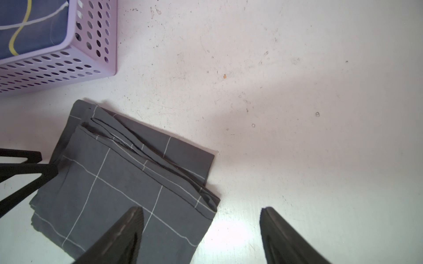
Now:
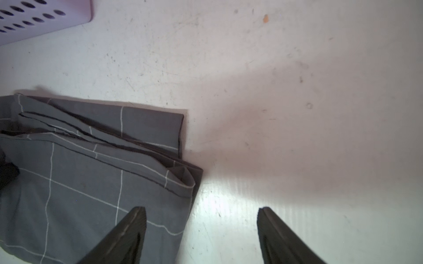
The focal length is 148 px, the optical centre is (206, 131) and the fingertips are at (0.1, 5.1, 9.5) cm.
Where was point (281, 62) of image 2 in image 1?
[235, 100]
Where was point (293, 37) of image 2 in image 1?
[241, 86]
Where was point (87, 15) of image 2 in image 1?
[113, 71]
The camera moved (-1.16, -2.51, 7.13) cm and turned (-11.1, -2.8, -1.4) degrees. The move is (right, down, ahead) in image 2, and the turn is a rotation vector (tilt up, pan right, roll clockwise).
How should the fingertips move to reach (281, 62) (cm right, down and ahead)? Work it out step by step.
Match in image 1: (235, 100)
Lens distortion: small
Corrected for the turn = (235, 100) rotated by (11.1, 2.8, 1.4) degrees = (246, 69)
Disparity in x = 246 - 281 = -35 px
Pixels from centre = 246 - 206 = 40 px
Depth = (focal length * move right - pixels from centre * move ahead) / disparity = (148 * (-1.16) - 40 * 7.13) / (-35) = (-171.68 - 285.2) / (-35) = -456.88 / (-35) = 13.1 cm
Right of the camera ≈ 6.7 cm
Down from the camera ≈ -5.8 cm
Offset = (right, down, depth) - fingertips = (6.7, -5.8, 13.1) - (0.1, 5.1, 9.5) = (6.6, -10.9, 3.6) cm
Between the fingers? no
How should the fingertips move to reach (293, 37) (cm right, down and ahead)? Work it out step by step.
Match in image 1: (241, 86)
Lens distortion: small
Corrected for the turn = (241, 86) rotated by (11.1, 2.8, 1.4) degrees = (254, 52)
Disparity in x = 254 - 293 = -39 px
Pixels from centre = 254 - 206 = 48 px
Depth = (focal length * move right - pixels from centre * move ahead) / disparity = (148 * (-1.16) - 48 * 7.13) / (-39) = (-171.68 - 342.24) / (-39) = -513.92 / (-39) = 13.2 cm
Right of the camera ≈ 7.8 cm
Down from the camera ≈ -7.8 cm
Offset = (right, down, depth) - fingertips = (7.8, -7.8, 13.2) - (0.1, 5.1, 9.5) = (7.7, -12.9, 3.7) cm
Between the fingers? no
